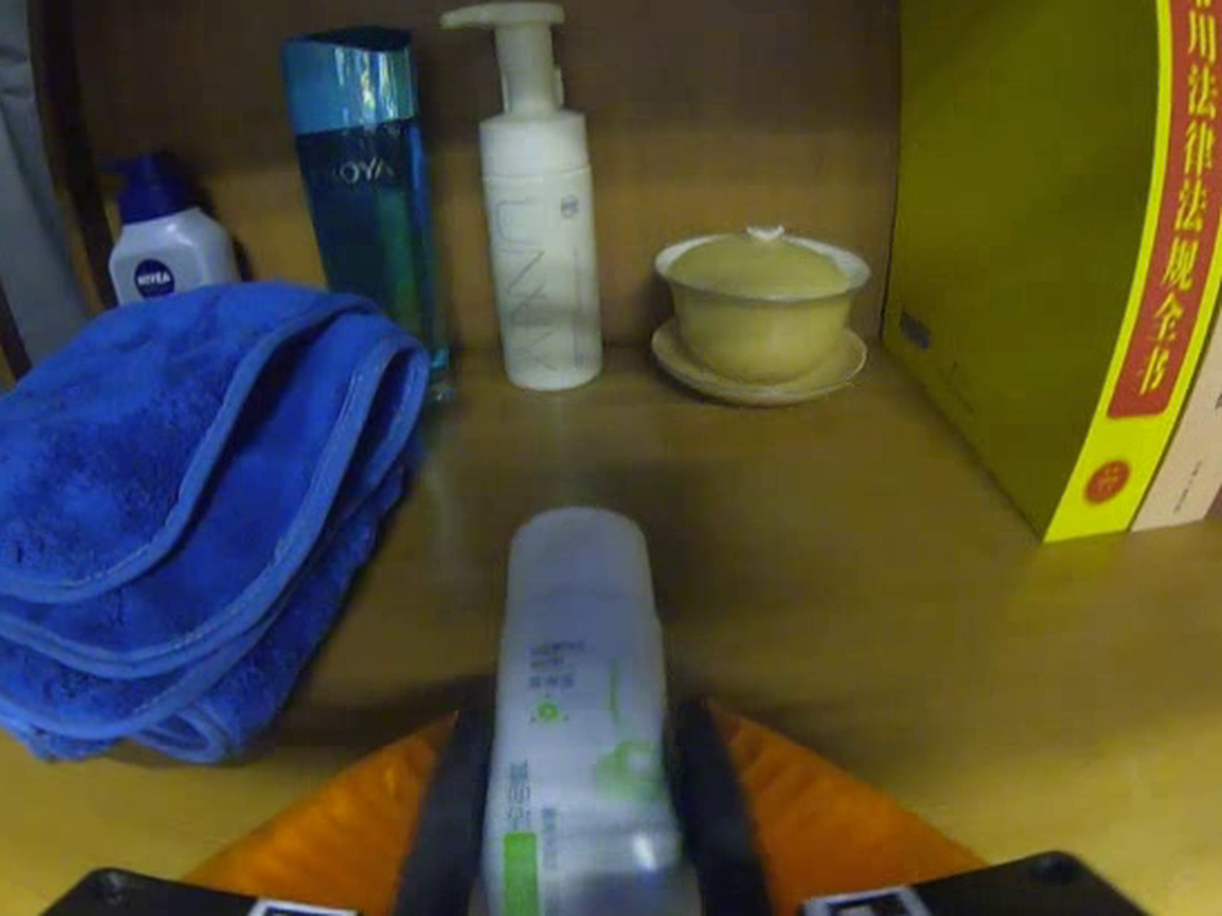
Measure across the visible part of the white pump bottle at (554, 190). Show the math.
Actual size: about 4.4 cm
Opposite edges: (484, 204), (594, 183)
Size in the image = sqrt((594 - 484)^2 + (204 - 183)^2) = 112 px
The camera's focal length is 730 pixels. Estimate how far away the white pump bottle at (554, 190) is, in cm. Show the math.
Distance = focal length * actual size / size in the image = 730 * 4.4 / 112 = 28.7 cm
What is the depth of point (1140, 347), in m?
0.160
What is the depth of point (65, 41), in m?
0.248
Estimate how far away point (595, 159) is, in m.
0.291
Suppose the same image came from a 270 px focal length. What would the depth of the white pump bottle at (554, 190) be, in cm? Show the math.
Distance = focal length * actual size / size in the image = 270 * 4.4 / 112 = 10.6 cm
